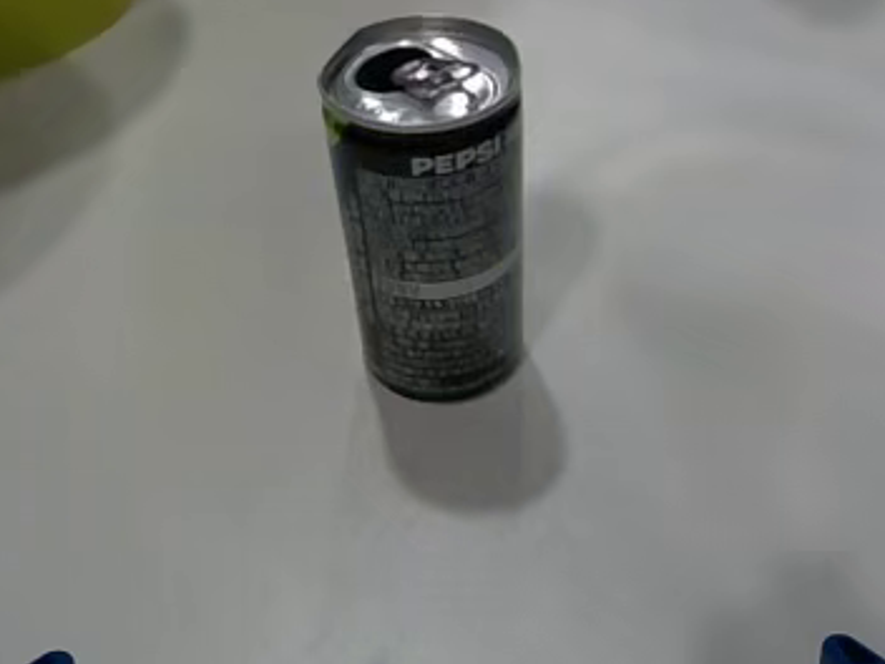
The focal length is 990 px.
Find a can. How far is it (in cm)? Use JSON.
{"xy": [423, 142], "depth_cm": 23.8}
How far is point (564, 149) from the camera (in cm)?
40.0
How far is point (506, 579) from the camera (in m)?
0.27
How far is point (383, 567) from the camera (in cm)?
27.6
